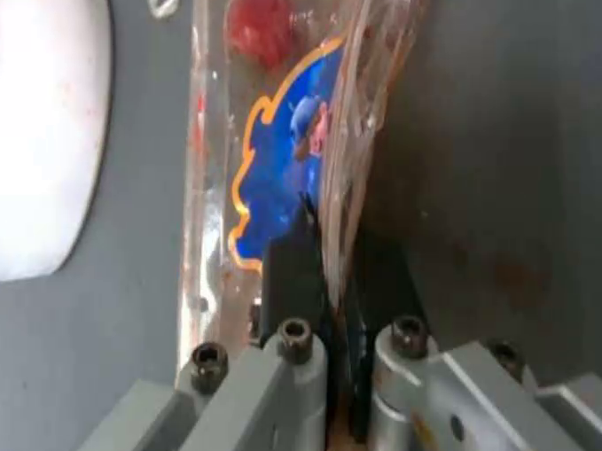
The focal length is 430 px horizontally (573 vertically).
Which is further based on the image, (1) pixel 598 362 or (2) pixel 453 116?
(2) pixel 453 116

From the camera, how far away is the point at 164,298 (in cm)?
22.2

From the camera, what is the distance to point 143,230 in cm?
24.0

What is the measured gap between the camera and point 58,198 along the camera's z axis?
0.269m

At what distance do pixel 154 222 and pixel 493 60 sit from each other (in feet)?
0.581

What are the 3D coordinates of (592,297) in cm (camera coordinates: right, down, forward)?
(7.0, 1.3, 10.5)

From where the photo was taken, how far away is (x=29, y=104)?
241mm

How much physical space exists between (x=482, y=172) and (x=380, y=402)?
61 millimetres

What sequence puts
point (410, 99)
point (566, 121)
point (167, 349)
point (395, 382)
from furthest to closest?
point (167, 349)
point (410, 99)
point (566, 121)
point (395, 382)

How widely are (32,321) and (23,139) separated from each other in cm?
15.1

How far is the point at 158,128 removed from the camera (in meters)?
0.239

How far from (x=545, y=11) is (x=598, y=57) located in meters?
0.016

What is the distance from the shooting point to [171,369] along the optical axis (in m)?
0.215

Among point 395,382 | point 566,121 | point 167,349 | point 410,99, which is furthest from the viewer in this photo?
point 167,349

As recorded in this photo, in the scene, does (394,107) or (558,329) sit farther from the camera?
(394,107)

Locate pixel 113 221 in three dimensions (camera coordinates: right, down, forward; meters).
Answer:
(-0.117, -0.002, 0.264)

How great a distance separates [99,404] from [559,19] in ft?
0.892

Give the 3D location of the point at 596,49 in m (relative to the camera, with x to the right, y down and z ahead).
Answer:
(0.072, -0.032, 0.108)

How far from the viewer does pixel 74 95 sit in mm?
261

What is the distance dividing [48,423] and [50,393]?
0.65 inches

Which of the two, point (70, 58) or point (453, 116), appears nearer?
point (453, 116)

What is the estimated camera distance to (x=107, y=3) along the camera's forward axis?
0.296 metres

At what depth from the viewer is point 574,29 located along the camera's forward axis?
112mm
